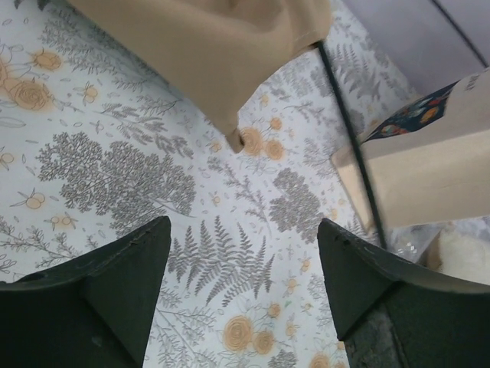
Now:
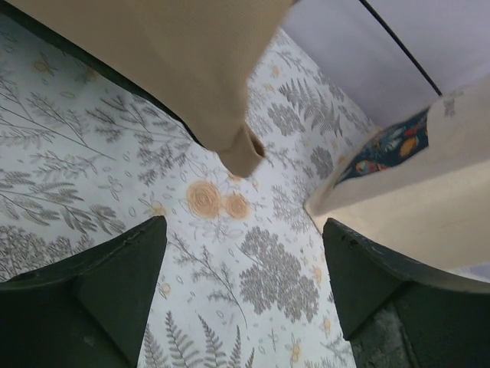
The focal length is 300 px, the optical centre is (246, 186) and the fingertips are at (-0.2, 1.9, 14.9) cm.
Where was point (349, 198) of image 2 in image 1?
[370, 156]
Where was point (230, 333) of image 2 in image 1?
[258, 239]
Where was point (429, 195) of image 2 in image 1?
[438, 158]
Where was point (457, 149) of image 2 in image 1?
[463, 120]
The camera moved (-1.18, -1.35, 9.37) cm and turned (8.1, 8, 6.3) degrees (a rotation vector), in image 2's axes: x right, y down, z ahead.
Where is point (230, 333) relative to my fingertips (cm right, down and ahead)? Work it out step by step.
In image 1: (258, 239)
Lens distortion: small
Without the rotation = (258, 239) rotated by (-8.1, -8, -6.3) degrees = (224, 285)
Shift in y = 285 - 333 = -48 px
Pixels from centre = 285 - 186 = 99 px
Depth = (focal length × move down - pixels from centre × move ahead) / shift = (300 × (-1.35) - 99 × 9.37) / (-48) = (-405 - 927.63) / (-48) = -1332.63 / (-48) = 27.8 cm
Right of the camera = (x - centre x) × depth / focal length = (230 - 246) × 27.8 / 300 = -1.5 cm
Down from the camera = (y - centre y) × depth / focal length = (333 - 186) × 27.8 / 300 = 13.6 cm
Offset = (right, down, depth) - fingertips = (-1.5, 13.6, 27.8) - (-0.2, 1.9, 14.9) = (-1.3, 11.7, 12.9) cm
Between the fingers? no
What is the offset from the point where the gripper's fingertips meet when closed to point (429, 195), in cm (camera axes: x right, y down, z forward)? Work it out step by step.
In image 1: (438, 158)
Lens distortion: small
Without the rotation = (438, 158) rotated by (-8.1, -8, -6.3) degrees = (381, 184)
Shift in x = 381 - 429 = -48 px
Pixels from centre = 381 - 246 = 135 px
Depth = (focal length × move right - pixels from centre × move ahead) / shift = (300 × (-1.18) - 135 × 9.37) / (-48) = (-354 - 1264.95) / (-48) = -1618.95 / (-48) = 33.7 cm
Right of the camera ≈ 20.9 cm
Down from the camera ≈ 0.9 cm
Offset = (right, down, depth) - fingertips = (20.9, 0.9, 33.7) - (-0.2, 1.9, 14.9) = (21.1, -1.0, 18.8) cm
Between the fingers? no
